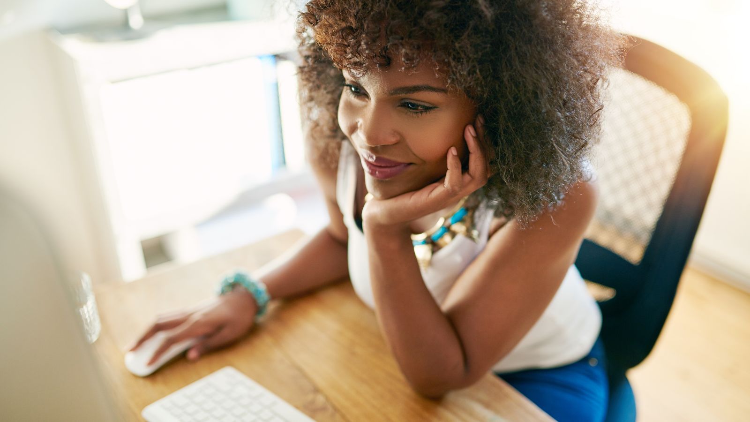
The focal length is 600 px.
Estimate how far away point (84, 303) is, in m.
0.973
